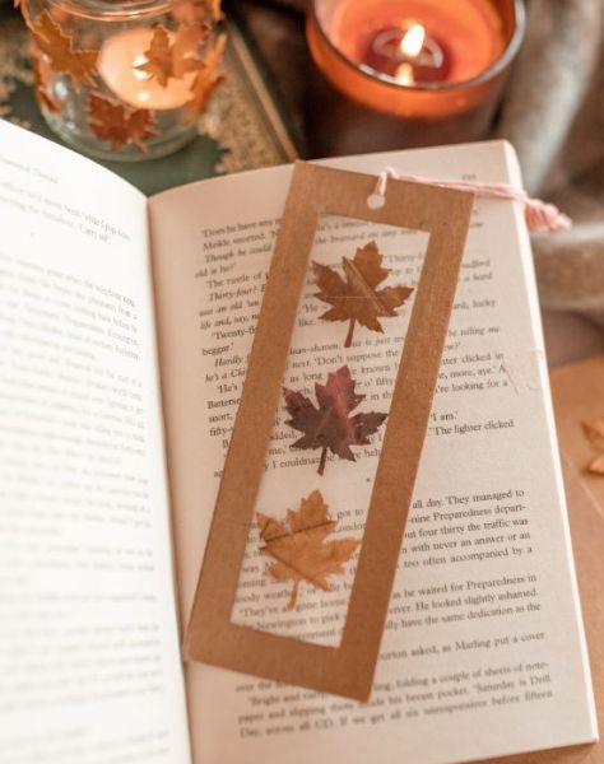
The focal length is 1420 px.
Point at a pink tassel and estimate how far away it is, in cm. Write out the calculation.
Pixel: (491, 190)
Endpoints: (381, 172), (570, 218)
Size in the image = √((570 − 381)² + (218 − 172)²) = 195 px
Real size ≈ 6.4 cm
Depth = focal length × real size ÷ size in the image = 1420 × 6.4 ÷ 195 = 46.6 cm
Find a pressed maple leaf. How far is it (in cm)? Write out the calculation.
Pixel: (305, 545)
Endpoints: (291, 509), (325, 591)
Size in the image = √((325 − 291)² + (591 − 509)²) = 89 px
Real size ≈ 2.7 cm
Depth = focal length × real size ÷ size in the image = 1420 × 2.7 ÷ 89 = 43.1 cm
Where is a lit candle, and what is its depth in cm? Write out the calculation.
Pixel: (135, 78)
Endpoints: (103, 43), (181, 106)
Size in the image = √((181 − 103)² + (106 − 43)²) = 100 px
Real size ≈ 3.3 cm
Depth = focal length × real size ÷ size in the image = 1420 × 3.3 ÷ 100 = 46.9 cm
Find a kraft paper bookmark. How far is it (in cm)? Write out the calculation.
Pixel: (395, 446)
Endpoints: (273, 679), (391, 182)
Size in the image = √((391 − 273)² + (679 − 182)²) = 511 px
Real size ≈ 15.6 cm
Depth = focal length × real size ÷ size in the image = 1420 × 15.6 ÷ 511 = 43.4 cm
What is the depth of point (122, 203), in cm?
45.0
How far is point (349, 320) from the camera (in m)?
0.45
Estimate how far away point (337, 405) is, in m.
0.44
